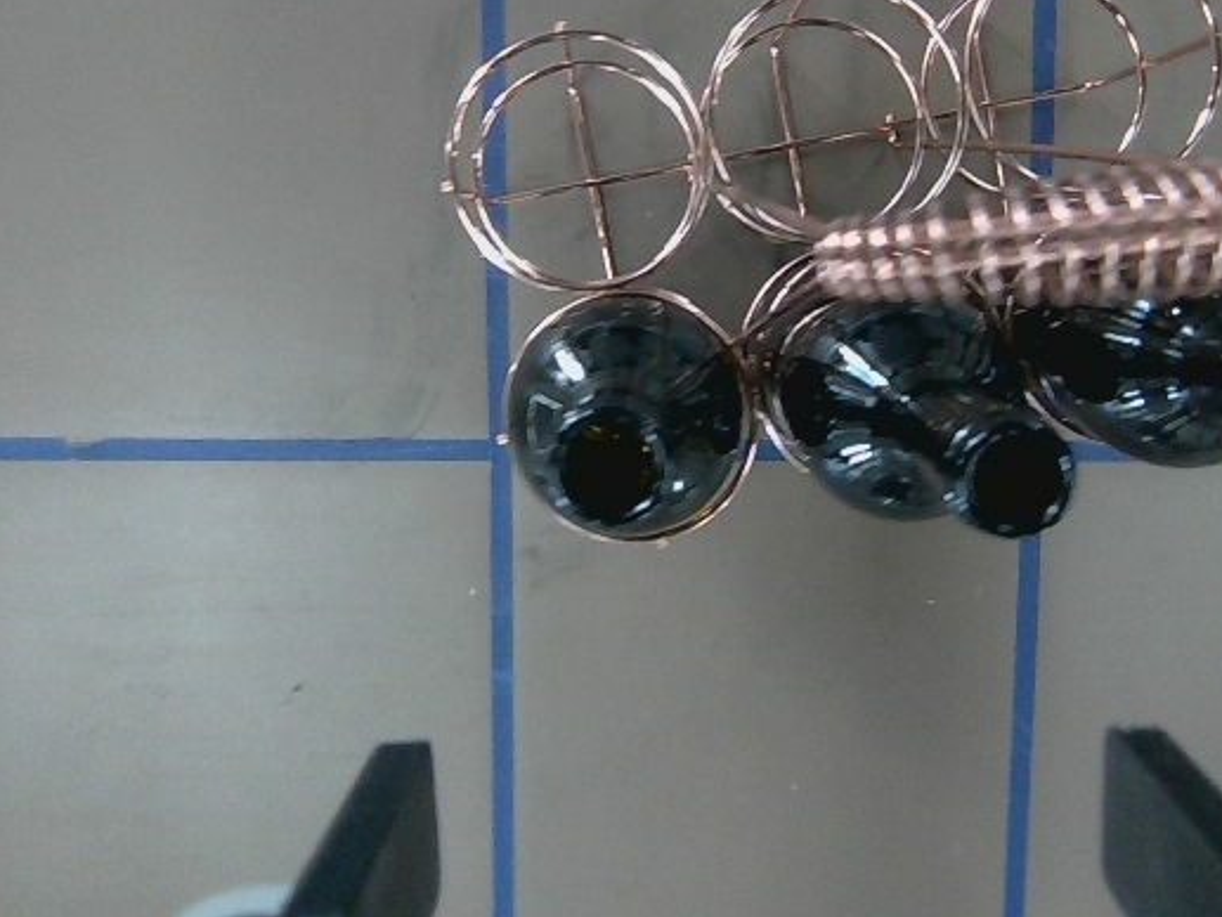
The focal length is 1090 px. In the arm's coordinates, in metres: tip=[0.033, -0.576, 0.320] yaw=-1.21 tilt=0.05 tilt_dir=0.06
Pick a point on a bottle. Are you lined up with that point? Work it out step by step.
Bottle: pixel (632, 414)
Where the gripper would land: (700, 454)
Error right in the picture ≈ -0.021 m
Error up in the picture ≈ 0.044 m
Picture right, in the arm's axes = (cos(yaw), sin(yaw)) = (cos(-1.21), sin(-1.21)) = (0.353, -0.936)
Picture up, in the arm's axes = (-sin(yaw), cos(yaw)) = (0.936, 0.353)
Move = error right × picture right + error up × picture up = -0.021 × (0.353, -0.936) + 0.044 × (0.936, 0.353) = (0.034, 0.035) m
New position = tip + move = (0.033, -0.576) + (0.034, 0.035) = (0.067, -0.541) m
Length of the move = √(0.034² + 0.035²) = 0.049 m
Lined up (within 0.02 m)? 0.049 ≥ 0.02, so no
